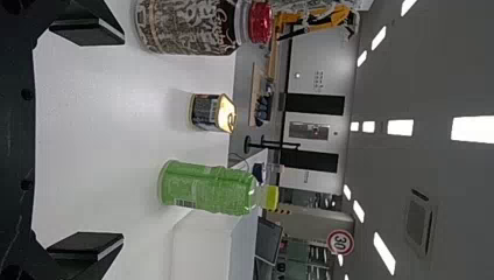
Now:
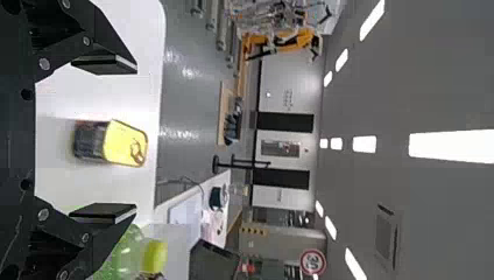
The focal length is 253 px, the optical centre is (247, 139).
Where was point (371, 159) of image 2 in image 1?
[407, 142]
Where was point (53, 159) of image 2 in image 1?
[181, 124]
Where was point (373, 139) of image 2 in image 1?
[410, 122]
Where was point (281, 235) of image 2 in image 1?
[307, 215]
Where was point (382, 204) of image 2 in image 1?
[417, 189]
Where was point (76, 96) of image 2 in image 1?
[192, 74]
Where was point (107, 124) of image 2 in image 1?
[219, 97]
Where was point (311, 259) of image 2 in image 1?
[339, 240]
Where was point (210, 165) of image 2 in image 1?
[242, 144]
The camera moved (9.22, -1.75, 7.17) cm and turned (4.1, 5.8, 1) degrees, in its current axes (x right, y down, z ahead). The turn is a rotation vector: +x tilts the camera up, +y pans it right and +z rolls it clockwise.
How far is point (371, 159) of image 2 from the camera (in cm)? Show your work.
Same point in image 1: (407, 142)
Lens distortion: small
Without the rotation = (407, 142) rotated by (-4.1, -5.8, -1) degrees = (374, 157)
Disparity in x = 374 - 371 = 3 px, too small to triangulate
Depth: about 441.8 cm
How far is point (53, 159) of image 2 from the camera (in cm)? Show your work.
Same point in image 1: (181, 124)
Lens distortion: small
Without the rotation = (181, 124) rotated by (-4.1, -5.8, -1) degrees = (153, 143)
Disparity in x = 153 - 53 = 100 px
Pixels from centre = 153 - 247 = -94 px
Depth = (focal length * move right - pixels from centre * move ahead) / disparity = (253 * 9.22 - (-94) * 7.17) / 100 = (2332.66 - (-673.98)) / 100 = 3006.64 / 100 = 30.1 cm
